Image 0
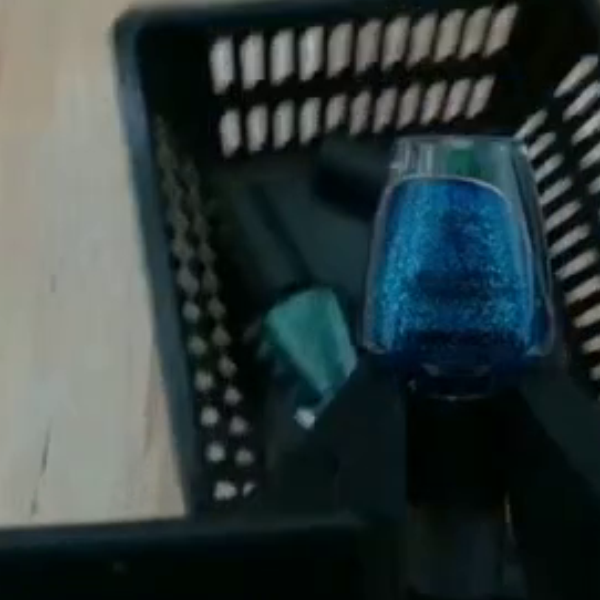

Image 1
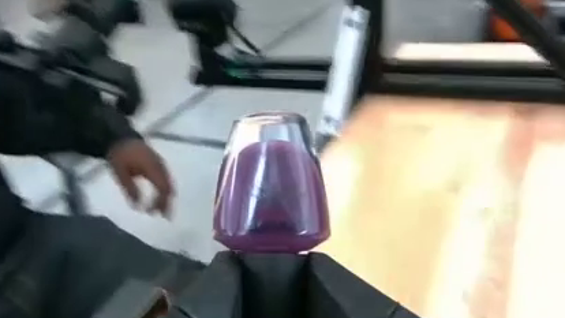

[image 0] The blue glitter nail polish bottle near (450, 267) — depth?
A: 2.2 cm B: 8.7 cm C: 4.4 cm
B
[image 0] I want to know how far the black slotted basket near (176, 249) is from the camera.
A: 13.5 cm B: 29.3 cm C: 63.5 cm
A
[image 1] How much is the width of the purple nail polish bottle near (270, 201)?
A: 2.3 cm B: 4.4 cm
A
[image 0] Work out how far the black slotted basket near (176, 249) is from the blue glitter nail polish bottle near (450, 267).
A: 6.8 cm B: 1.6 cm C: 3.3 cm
A
